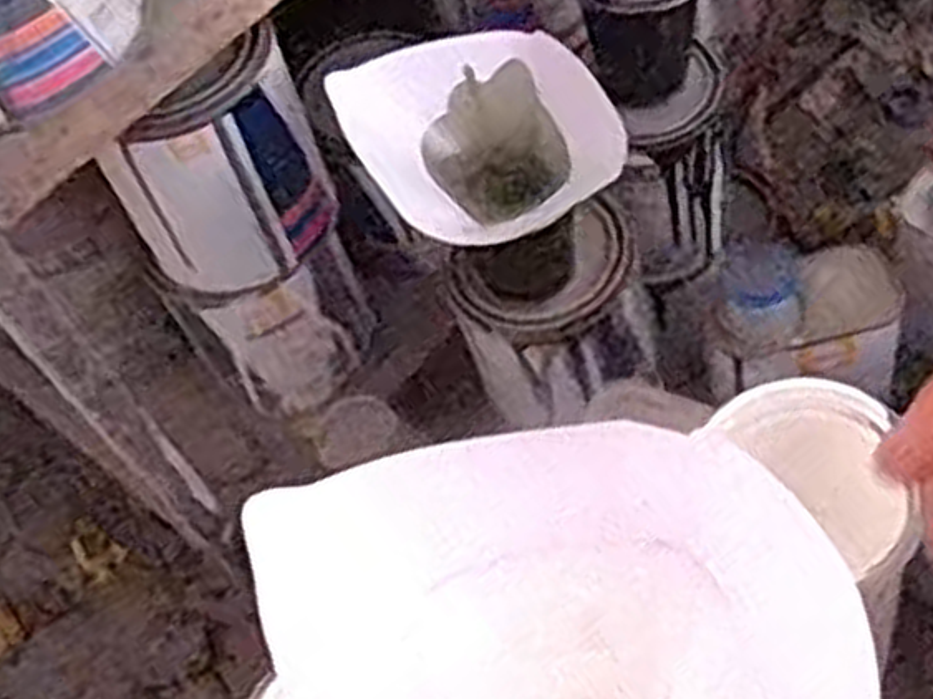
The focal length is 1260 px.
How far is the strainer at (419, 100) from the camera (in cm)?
60.7
